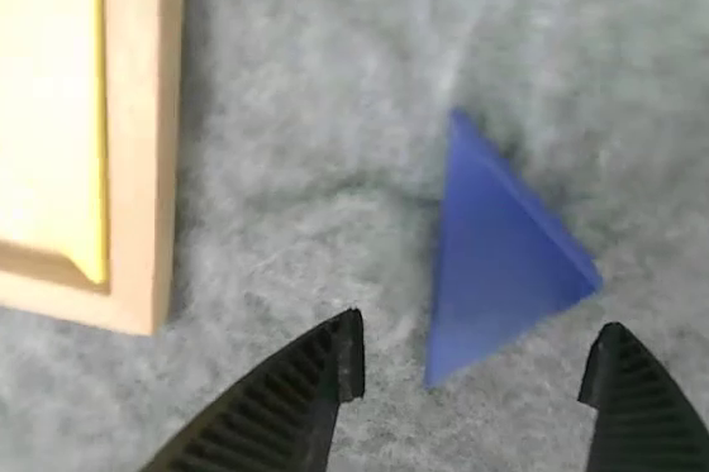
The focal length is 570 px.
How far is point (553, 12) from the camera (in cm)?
10.1
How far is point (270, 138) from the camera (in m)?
0.118
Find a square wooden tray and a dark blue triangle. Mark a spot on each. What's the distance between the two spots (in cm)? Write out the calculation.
Square wooden tray: pixel (38, 282), depth ≈ 12.9 cm
Dark blue triangle: pixel (512, 267), depth ≈ 11.9 cm
Difference across the image ≈ 10.5 cm
Depth difference = 12.9 − 11.9 = 1.0 cm
Straight-line distance = √(difference across the image² + depth difference²) = √(10.5² + 1.0²) = 10.5 cm
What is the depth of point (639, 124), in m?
0.110
